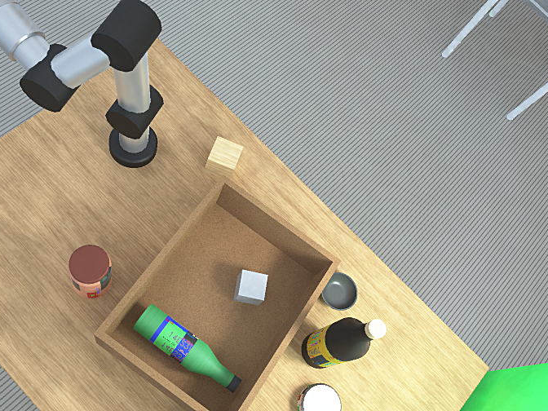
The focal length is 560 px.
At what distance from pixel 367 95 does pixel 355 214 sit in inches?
20.56

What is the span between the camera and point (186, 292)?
116.3cm

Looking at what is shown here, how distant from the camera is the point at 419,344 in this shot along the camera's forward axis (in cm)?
125.7

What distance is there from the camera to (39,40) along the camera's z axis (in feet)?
3.115

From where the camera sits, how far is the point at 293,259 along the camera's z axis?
124.9cm

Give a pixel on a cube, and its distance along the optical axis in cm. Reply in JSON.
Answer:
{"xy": [250, 287], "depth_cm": 114.6}

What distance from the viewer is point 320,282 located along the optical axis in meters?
1.121

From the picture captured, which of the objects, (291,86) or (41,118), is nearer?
(41,118)

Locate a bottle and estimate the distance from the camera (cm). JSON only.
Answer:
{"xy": [340, 342], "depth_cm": 99.9}

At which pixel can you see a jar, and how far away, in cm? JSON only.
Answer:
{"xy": [90, 271], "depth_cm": 99.1}

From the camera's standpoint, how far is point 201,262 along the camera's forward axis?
1.194 meters

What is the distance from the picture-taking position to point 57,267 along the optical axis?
43.99 inches

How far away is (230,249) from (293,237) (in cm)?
15.0

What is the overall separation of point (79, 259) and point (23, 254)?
0.194 metres

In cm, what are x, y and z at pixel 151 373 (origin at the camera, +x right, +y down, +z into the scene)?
(-21.6, 29.6, 97.9)

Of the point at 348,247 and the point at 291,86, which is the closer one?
the point at 348,247

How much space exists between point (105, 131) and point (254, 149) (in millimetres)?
344

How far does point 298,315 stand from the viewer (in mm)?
1097

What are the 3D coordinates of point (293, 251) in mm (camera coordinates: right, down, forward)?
(43, 100, 1213)

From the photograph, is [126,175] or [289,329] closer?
[289,329]
